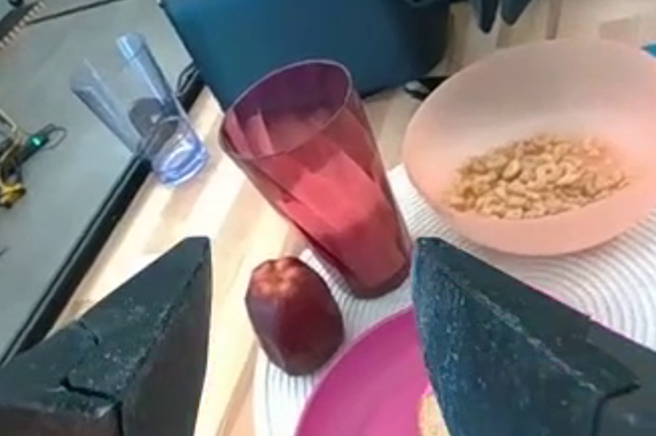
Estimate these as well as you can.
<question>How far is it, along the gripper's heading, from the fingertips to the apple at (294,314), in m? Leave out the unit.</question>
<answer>0.250</answer>
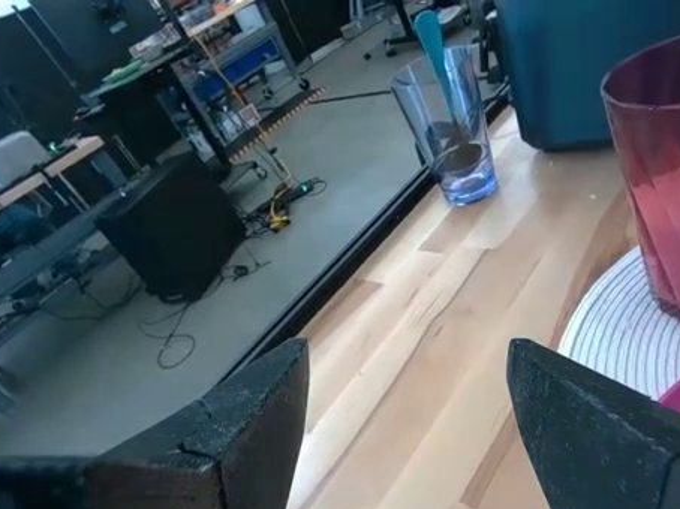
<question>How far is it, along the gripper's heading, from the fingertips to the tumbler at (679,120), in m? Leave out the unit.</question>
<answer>0.138</answer>
